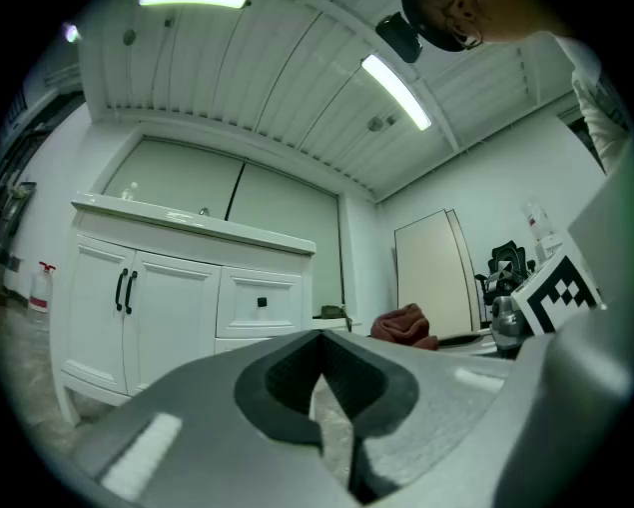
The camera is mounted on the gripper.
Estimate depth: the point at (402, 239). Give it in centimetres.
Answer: roughly 218.2 centimetres
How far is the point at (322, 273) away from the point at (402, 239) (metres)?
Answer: roughly 1.370 metres
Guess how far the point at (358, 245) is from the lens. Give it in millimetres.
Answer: roughly 2377 millimetres
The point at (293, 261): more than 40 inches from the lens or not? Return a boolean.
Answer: false
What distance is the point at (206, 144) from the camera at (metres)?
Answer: roughly 1.655 metres
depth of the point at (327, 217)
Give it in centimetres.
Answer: roughly 252.1 centimetres
